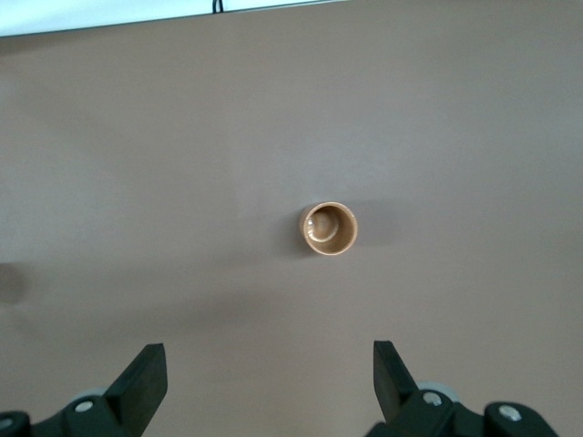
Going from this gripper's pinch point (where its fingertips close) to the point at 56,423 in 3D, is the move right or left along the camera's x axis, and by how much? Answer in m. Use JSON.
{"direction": "left", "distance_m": 0.058}

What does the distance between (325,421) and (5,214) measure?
717mm

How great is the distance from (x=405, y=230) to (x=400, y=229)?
11 mm

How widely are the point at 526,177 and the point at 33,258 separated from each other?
3.075ft

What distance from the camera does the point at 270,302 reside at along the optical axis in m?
0.665

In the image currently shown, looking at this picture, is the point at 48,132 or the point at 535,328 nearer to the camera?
the point at 48,132

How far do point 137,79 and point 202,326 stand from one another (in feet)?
1.541

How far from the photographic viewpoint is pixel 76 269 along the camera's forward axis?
65.1 cm

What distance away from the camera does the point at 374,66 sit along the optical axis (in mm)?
645

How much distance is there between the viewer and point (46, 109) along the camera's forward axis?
0.631 meters

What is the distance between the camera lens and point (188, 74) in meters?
0.636

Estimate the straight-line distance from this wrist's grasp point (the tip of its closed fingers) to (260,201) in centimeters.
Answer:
50.2

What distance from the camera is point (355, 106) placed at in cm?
64.9

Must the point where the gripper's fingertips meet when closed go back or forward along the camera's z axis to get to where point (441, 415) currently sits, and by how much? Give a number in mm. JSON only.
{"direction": "back", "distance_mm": 67}

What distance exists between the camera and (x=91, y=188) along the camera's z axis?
2.108 ft

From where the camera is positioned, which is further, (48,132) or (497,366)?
(497,366)

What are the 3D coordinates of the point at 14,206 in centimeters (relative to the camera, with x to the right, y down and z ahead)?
(-51.2, -2.5, 63.9)

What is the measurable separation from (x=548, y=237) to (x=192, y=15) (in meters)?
0.785

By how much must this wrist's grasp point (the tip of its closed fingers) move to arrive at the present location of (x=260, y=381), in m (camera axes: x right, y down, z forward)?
(-0.052, 0.250, 0.510)

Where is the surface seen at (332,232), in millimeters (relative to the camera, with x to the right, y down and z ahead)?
(72, 23, 646)

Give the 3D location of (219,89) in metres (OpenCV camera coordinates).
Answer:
(-0.136, -0.237, 0.640)

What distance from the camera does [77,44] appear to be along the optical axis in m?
0.626

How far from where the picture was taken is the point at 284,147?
2.131ft

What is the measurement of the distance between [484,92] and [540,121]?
4.82 inches
